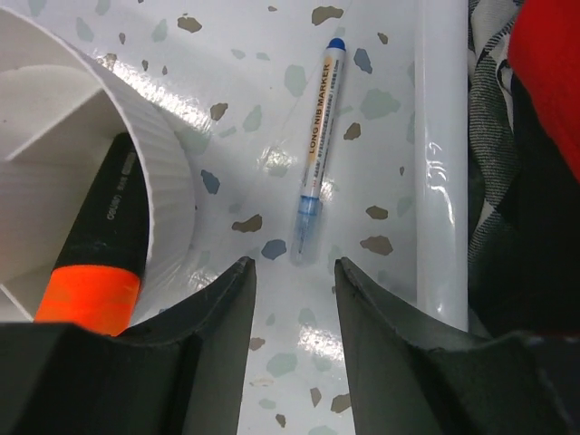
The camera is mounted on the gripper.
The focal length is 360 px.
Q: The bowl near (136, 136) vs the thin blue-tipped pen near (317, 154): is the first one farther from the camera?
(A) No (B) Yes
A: A
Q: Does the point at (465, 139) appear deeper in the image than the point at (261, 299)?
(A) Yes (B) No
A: B
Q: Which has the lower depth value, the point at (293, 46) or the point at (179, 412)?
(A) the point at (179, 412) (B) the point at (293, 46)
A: A
